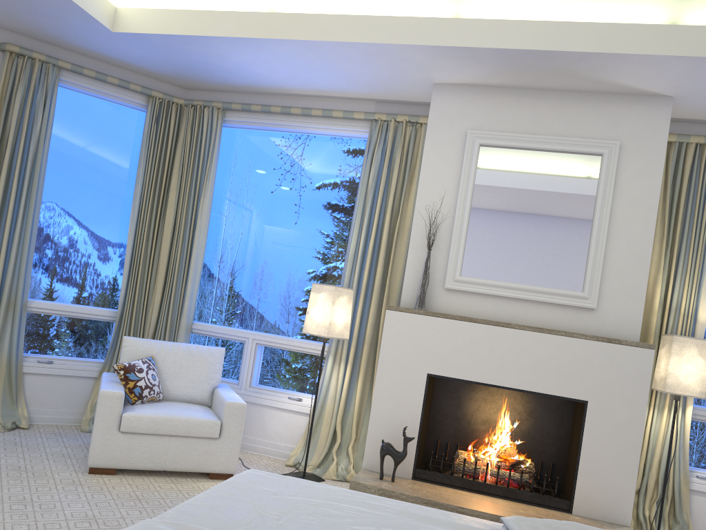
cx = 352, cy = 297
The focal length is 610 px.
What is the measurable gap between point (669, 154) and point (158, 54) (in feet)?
10.6

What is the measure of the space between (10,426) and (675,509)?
4.06 m

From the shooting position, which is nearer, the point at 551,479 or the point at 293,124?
the point at 551,479

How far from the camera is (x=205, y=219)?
4371 millimetres

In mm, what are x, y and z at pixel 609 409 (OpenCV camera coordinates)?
(1367, 594, 3250)

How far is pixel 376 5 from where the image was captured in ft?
11.0

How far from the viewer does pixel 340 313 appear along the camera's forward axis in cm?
374

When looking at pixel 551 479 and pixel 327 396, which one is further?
pixel 327 396

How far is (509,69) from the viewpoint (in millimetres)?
3336

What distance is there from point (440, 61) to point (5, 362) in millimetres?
3277

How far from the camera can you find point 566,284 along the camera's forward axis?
3427 mm

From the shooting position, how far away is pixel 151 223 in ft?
14.4

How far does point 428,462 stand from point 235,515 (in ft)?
8.22

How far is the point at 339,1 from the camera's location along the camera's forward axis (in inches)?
134

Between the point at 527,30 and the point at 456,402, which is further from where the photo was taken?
the point at 456,402

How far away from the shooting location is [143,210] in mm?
4359

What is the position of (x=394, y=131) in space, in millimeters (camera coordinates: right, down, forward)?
(272, -1104, 4055)

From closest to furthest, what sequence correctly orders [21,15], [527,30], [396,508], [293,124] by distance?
[396,508] < [527,30] < [21,15] < [293,124]

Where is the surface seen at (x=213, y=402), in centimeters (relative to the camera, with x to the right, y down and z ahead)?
(-87, 66, 382)

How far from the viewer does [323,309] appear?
3708 millimetres

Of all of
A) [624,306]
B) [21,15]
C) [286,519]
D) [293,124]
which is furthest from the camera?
[293,124]

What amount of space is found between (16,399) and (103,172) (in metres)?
1.64

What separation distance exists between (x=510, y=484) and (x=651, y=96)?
7.54 ft
